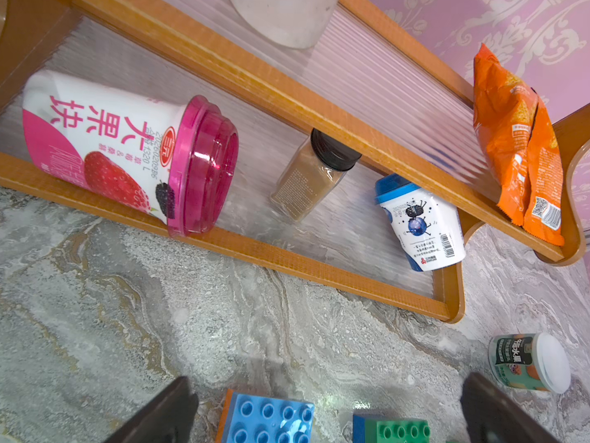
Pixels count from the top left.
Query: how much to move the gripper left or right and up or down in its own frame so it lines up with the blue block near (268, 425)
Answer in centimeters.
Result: Shift 4.5 cm left and 12.3 cm down.
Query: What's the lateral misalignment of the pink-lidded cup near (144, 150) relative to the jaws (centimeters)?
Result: Roughly 11.6 cm left.
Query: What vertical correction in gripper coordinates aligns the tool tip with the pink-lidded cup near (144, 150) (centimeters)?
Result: Move 5.1 cm up.
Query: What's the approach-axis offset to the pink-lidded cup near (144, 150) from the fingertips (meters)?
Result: That'd be 0.113 m.
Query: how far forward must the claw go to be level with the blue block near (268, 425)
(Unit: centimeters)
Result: Something like 5.8 cm.
